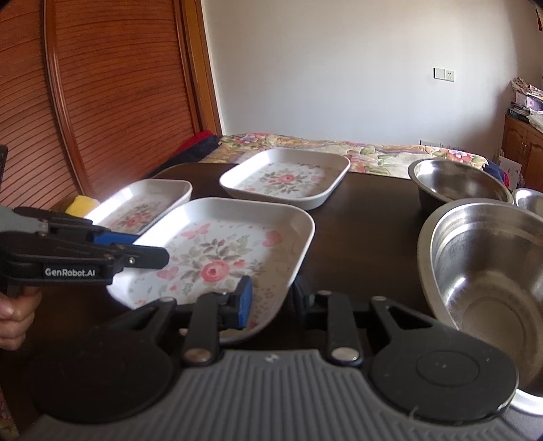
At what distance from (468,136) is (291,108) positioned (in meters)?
1.497

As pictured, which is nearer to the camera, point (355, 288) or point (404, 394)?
point (404, 394)

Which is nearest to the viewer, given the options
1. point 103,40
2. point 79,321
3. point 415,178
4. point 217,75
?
point 79,321

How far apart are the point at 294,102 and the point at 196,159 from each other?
1206 mm

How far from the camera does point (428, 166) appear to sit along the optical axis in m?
0.257

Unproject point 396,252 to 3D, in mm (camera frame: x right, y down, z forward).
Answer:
(110, 26, 205)

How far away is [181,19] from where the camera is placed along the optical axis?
89.7cm

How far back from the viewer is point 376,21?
4.197 feet

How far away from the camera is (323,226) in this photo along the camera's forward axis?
0.249 meters

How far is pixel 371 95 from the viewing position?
5.395 ft

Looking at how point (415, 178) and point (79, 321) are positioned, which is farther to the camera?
point (415, 178)

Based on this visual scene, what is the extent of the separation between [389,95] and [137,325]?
2.043 m

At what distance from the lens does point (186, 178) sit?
0.405 metres

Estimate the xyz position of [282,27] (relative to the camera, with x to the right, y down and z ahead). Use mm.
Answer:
(72, -1556, 1557)

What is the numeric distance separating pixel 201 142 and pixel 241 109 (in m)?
1.108

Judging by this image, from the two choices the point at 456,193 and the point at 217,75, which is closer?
the point at 456,193

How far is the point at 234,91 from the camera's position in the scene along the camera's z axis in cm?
202.8

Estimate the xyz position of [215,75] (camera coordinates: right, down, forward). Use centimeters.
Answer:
(-52.7, -136.9, 198.9)

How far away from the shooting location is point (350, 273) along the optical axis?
0.195 meters

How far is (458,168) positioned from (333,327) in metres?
0.291

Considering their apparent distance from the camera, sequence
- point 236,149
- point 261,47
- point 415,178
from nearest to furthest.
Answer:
point 415,178 < point 236,149 < point 261,47

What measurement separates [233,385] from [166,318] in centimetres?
4.0

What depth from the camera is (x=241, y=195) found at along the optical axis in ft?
0.982
